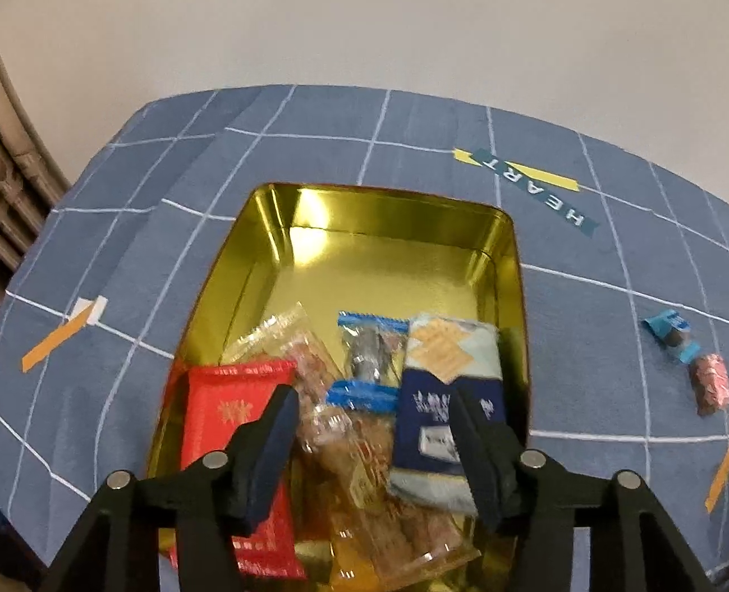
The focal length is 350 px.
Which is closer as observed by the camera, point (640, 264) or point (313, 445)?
point (313, 445)

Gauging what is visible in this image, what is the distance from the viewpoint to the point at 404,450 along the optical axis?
134 millimetres

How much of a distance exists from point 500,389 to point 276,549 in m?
0.129

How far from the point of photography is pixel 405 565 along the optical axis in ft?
0.364

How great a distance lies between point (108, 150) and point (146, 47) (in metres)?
0.177

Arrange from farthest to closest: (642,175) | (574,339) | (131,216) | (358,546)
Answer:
(642,175) → (131,216) → (574,339) → (358,546)

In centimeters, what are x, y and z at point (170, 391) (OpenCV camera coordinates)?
(-10.0, 4.9, 15.3)

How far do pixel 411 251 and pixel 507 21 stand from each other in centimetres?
30.2

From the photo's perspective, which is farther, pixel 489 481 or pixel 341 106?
pixel 341 106

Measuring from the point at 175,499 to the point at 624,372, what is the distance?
27.5cm

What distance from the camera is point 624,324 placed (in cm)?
22.0

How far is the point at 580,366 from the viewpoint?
20.5 centimetres

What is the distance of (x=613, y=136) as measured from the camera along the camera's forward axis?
1.112 feet

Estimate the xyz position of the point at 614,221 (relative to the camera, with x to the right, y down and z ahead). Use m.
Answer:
(0.251, -0.077, 0.277)

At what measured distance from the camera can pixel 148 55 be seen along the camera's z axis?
36.2cm

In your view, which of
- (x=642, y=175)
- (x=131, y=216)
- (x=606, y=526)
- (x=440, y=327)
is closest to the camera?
(x=606, y=526)

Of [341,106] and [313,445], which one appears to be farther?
[341,106]

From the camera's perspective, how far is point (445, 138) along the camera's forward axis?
1.086 feet

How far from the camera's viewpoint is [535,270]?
0.246 meters

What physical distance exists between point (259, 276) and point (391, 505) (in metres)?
0.177

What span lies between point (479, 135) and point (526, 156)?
0.056 meters

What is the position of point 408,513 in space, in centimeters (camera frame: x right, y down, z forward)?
(1.8, 9.2, 12.6)

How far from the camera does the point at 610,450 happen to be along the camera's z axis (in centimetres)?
17.2
